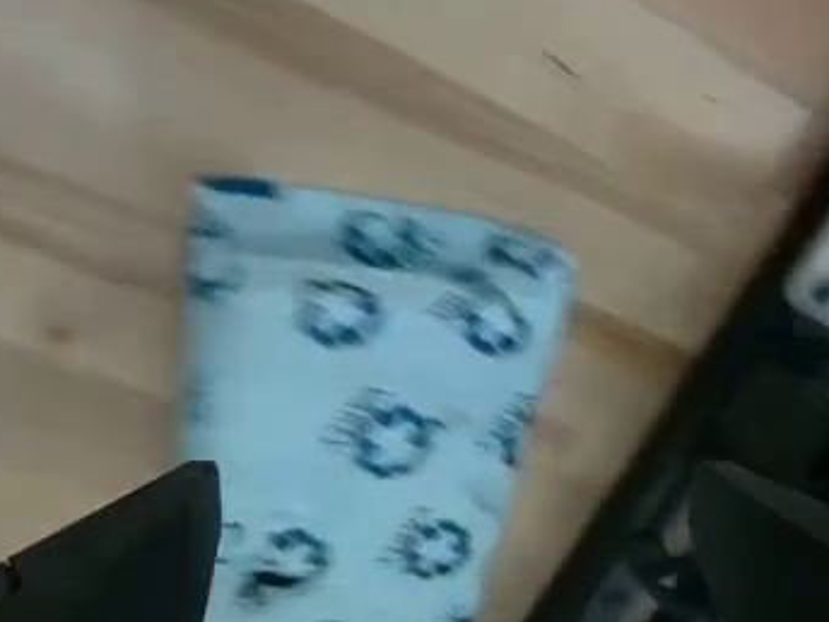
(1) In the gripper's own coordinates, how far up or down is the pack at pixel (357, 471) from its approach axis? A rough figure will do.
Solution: Down by 5 cm
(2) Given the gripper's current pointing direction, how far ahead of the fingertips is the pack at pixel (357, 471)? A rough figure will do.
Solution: 12 cm
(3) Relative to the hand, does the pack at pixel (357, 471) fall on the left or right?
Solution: Left
